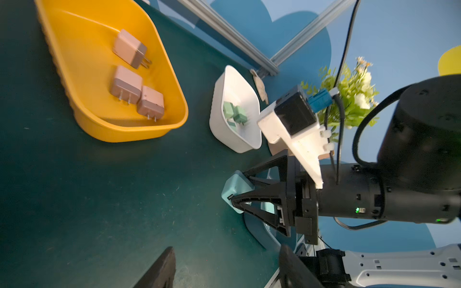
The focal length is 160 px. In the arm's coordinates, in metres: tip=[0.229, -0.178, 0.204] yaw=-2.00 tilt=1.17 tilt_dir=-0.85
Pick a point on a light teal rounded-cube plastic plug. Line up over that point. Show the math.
Light teal rounded-cube plastic plug: at (237, 185)
Spot straight below the gripper: (126, 248)
Error right in the image ≈ 0.080 m
Error up in the image ≈ 0.068 m
Image right, in the arm's axes = (cos(yaw), sin(yaw)) = (cos(-2.00), sin(-2.00)) = (-0.416, -0.909)
Image up, in the arm's axes = (-sin(yaw), cos(yaw)) = (0.909, -0.416)
Move = error right × image right + error up × image up = 0.080 × (-0.416, -0.909) + 0.068 × (0.909, -0.416) = (0.029, -0.101) m
Target = tip + move = (0.229, -0.178) + (0.029, -0.101) = (0.258, -0.279) m
Length of the move = √(0.029² + (-0.101)²) = 0.105 m
Already lined up (within 0.02 m)? 0.105 ≥ 0.02, so no
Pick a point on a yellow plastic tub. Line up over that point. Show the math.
Yellow plastic tub: at (82, 25)
Spot straight below the gripper: (126, 248)
Error right in the image ≈ -0.154 m
Error up in the image ≈ 0.298 m
Image right, in the arm's axes = (cos(yaw), sin(yaw)) = (cos(-2.00), sin(-2.00)) = (-0.416, -0.909)
Image up, in the arm's axes = (-sin(yaw), cos(yaw)) = (0.909, -0.416)
Move = error right × image right + error up × image up = -0.154 × (-0.416, -0.909) + 0.298 × (0.909, -0.416) = (0.335, 0.016) m
Target = tip + move = (0.229, -0.178) + (0.335, 0.016) = (0.564, -0.162) m
Length of the move = √(0.335² + 0.016²) = 0.335 m
Already lined up (within 0.02 m)? 0.335 ≥ 0.02, so no
